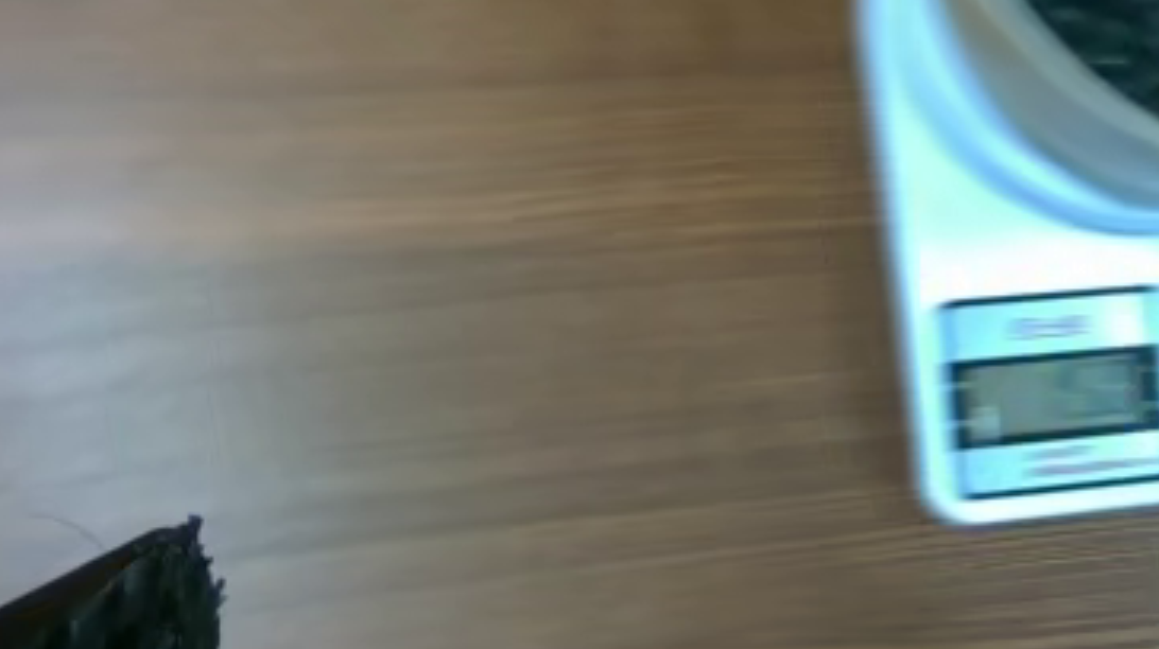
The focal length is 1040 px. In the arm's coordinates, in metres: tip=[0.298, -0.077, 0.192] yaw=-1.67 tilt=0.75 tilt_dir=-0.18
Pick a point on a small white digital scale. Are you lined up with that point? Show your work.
Small white digital scale: pixel (1157, 354)
Going straight down, the gripper lands at: (660, 553)
Offset right in the image ~ 0.141 m
Offset up in the image ~ 0.056 m
Image right, in the arm's axes = (cos(yaw), sin(yaw)) = (cos(-1.67), sin(-1.67)) = (-0.099, -0.995)
Image up, in the arm's axes = (-sin(yaw), cos(yaw)) = (0.995, -0.099)
Move = offset right * image right + offset up * image up = 0.141 * (-0.099, -0.995) + 0.056 * (0.995, -0.099) = (0.042, -0.146) m
Target = tip + move = (0.298, -0.077) + (0.042, -0.146) = (0.340, -0.223) m
Distance to move = sqrt(0.042**2 + (-0.146)**2) = 0.152 m
Lined up (within 0.02 m)? 0.152 >= 0.02, so no
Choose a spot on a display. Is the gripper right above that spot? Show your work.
Display: pixel (1039, 399)
Going straight down, the gripper lands at: (660, 553)
Offset right in the image ~ 0.105 m
Offset up in the image ~ 0.043 m
Image right, in the arm's axes = (cos(yaw), sin(yaw)) = (cos(-1.67), sin(-1.67)) = (-0.099, -0.995)
Image up, in the arm's axes = (-sin(yaw), cos(yaw)) = (0.995, -0.099)
Move = offset right * image right + offset up * image up = 0.105 * (-0.099, -0.995) + 0.043 * (0.995, -0.099) = (0.032, -0.109) m
Target = tip + move = (0.298, -0.077) + (0.032, -0.109) = (0.330, -0.186) m
Distance to move = sqrt(0.032**2 + (-0.109)**2) = 0.114 m
Lined up (within 0.02 m)? 0.114 >= 0.02, so no
